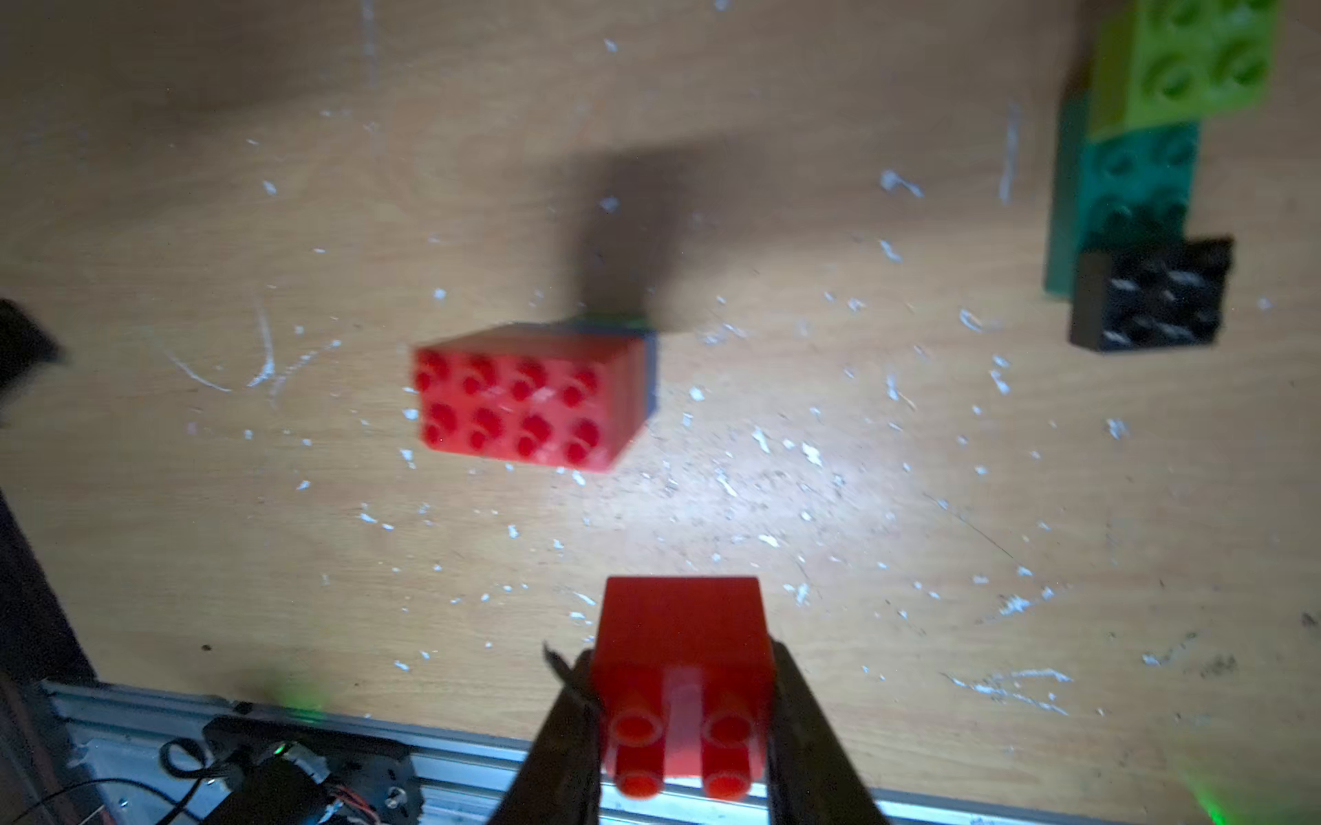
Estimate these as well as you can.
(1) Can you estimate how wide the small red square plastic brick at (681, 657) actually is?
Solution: 3.0 centimeters
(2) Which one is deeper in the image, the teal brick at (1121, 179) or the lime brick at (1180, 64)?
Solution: the teal brick
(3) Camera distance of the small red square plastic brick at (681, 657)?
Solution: 7.8 centimeters
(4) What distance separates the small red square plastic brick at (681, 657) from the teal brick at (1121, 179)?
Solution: 19.4 centimeters
